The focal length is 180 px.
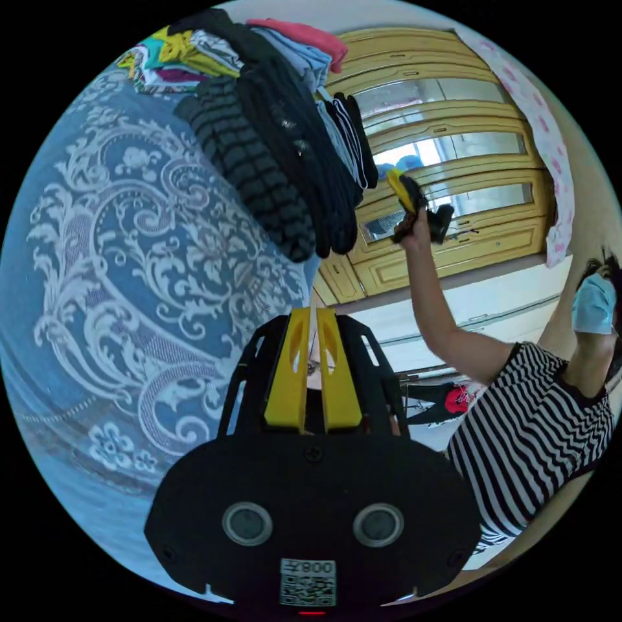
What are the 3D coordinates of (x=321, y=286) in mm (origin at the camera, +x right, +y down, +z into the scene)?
(71, -349, 2053)

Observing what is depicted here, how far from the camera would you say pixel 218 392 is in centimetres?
21.3

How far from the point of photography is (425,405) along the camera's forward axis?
302.5 centimetres

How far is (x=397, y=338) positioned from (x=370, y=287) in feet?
3.24

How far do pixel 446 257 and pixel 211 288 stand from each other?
2017mm

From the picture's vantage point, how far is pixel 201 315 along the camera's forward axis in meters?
0.22

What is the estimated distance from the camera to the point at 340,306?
230.1 centimetres

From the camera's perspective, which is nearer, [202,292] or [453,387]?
[202,292]

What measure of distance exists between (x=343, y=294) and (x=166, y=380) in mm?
2049

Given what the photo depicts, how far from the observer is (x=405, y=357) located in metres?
2.74

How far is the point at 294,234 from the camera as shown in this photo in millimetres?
373

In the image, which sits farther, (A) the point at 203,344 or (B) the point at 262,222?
(B) the point at 262,222

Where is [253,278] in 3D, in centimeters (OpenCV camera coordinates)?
(-11.4, -7.1, 32.3)

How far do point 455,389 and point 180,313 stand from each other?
3933 mm

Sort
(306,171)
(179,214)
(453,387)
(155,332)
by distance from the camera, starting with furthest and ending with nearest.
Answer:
(453,387) → (306,171) → (179,214) → (155,332)

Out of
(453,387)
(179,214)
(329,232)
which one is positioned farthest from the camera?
(453,387)

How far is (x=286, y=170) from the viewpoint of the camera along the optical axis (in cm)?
29.3

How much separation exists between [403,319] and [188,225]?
2350 mm

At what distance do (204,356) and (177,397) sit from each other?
0.212ft

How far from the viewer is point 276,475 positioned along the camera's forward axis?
4.1 cm

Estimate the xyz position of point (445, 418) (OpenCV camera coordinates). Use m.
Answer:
(2.621, 2.022, 2.753)

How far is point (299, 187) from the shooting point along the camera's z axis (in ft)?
1.06

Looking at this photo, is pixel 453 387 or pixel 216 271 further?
pixel 453 387
